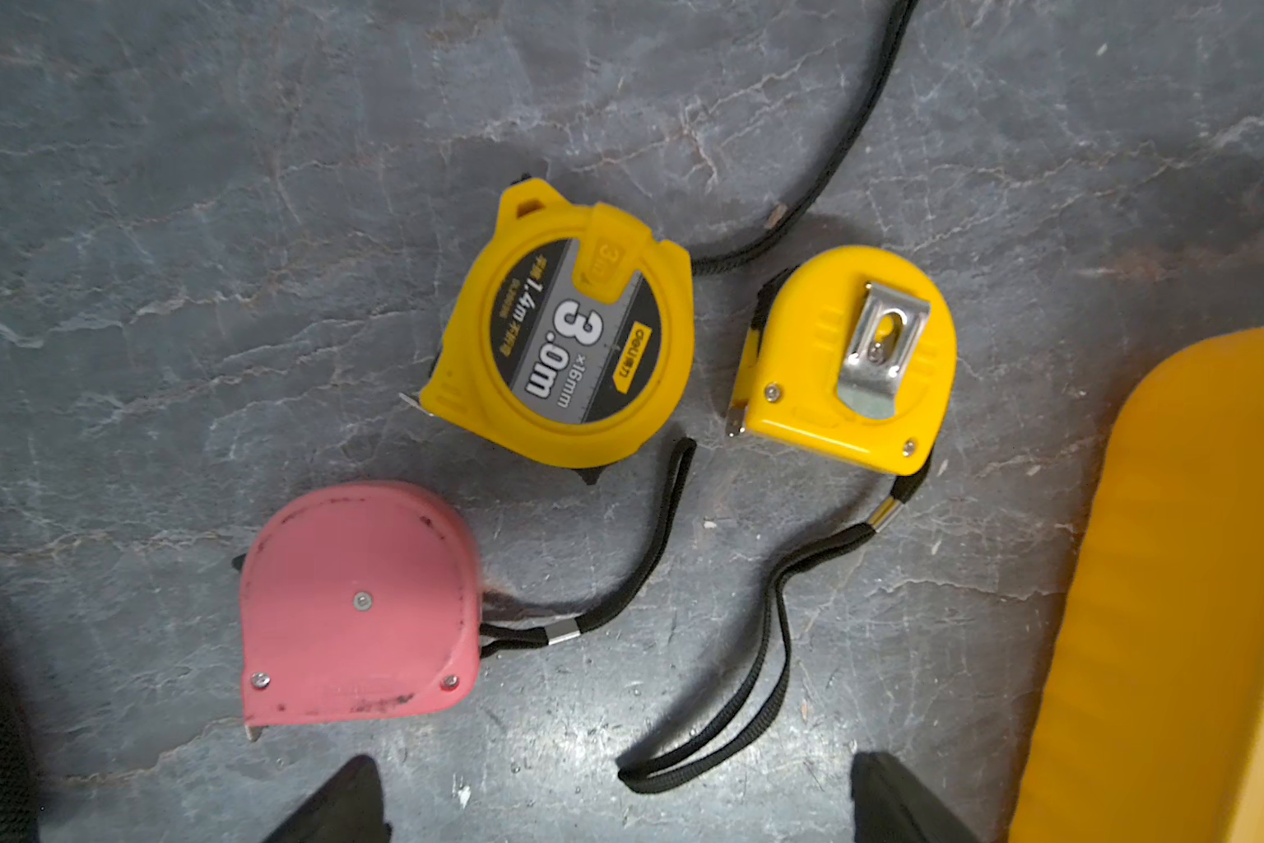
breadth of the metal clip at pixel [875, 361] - 0.017 m
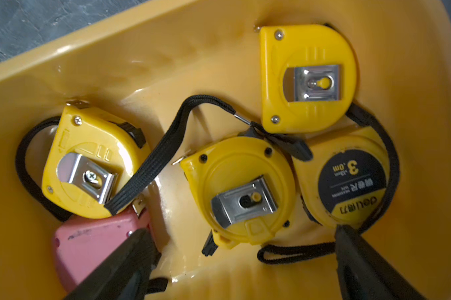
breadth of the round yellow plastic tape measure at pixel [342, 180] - 0.052 m
